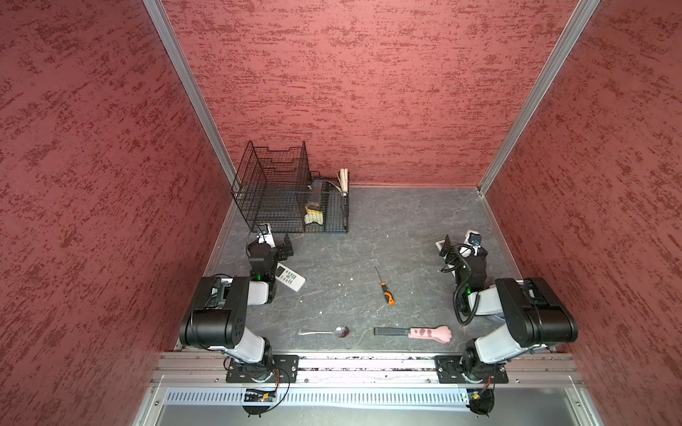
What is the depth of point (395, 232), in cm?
107.5
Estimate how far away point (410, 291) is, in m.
0.92
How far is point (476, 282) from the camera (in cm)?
71.2
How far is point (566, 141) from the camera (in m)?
0.80
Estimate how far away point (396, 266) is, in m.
0.98
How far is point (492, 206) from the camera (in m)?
1.23
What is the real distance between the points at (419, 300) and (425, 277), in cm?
9.2
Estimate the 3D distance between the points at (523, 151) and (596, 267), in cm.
49.3
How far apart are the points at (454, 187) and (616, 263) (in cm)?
69.0
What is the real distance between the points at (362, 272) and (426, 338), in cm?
30.1
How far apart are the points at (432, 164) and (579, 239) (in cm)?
58.9
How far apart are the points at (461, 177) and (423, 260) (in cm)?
50.3
